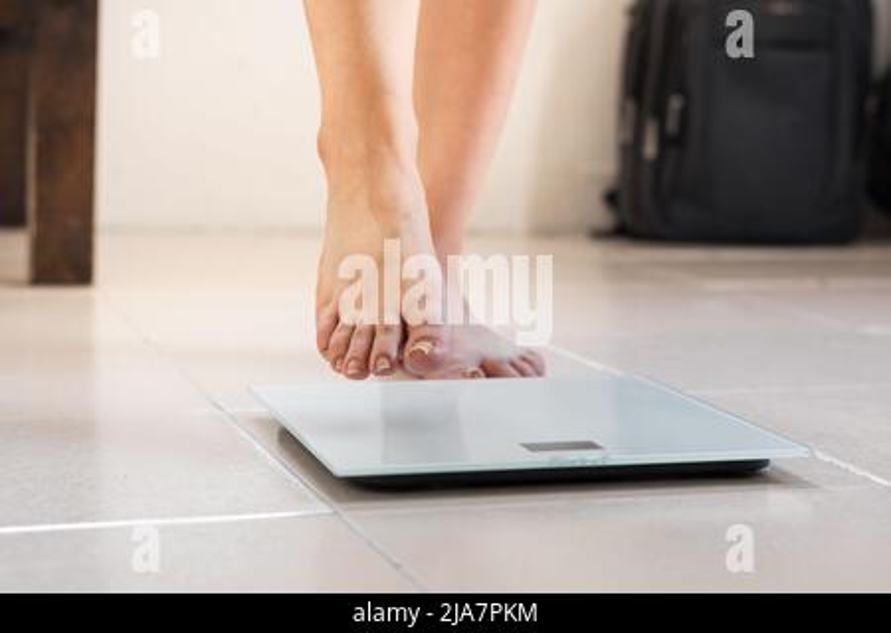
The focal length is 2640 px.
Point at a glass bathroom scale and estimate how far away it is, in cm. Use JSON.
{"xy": [515, 432], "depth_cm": 181.2}
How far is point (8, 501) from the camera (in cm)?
167.2
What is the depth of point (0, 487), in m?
1.708
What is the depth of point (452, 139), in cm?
215.7
